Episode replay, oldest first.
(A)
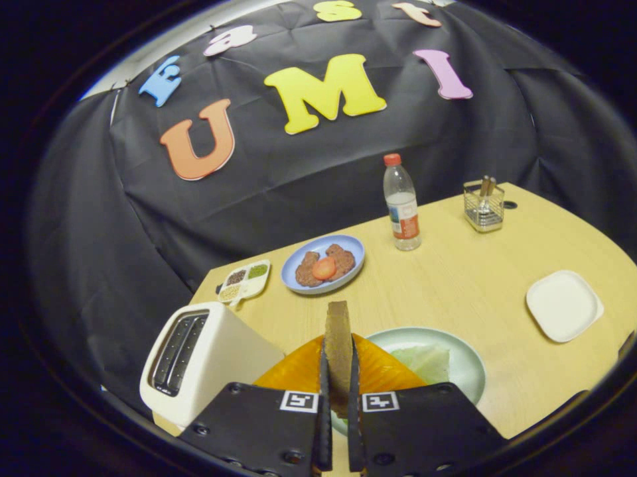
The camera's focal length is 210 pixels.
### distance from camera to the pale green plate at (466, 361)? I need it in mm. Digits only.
169

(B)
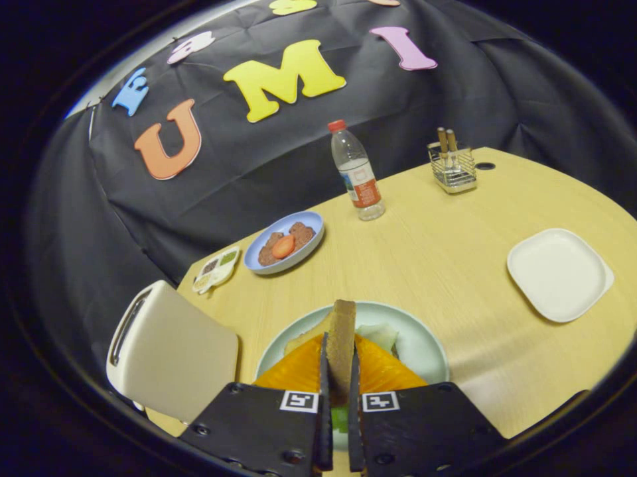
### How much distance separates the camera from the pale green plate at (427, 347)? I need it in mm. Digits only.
157

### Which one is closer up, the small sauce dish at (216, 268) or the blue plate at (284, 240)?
blue plate

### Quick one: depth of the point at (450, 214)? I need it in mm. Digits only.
338

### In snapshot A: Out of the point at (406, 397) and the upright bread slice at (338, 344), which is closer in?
point at (406, 397)

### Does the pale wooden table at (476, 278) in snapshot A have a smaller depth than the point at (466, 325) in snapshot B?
no

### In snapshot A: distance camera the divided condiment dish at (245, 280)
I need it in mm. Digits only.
556

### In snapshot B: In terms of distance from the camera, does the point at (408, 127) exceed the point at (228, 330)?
yes

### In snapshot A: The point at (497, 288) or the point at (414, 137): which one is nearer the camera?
point at (497, 288)

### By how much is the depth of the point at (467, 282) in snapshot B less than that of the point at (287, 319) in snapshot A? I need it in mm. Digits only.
185

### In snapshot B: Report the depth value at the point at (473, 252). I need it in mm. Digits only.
238

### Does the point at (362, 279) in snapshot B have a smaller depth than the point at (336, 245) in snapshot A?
yes

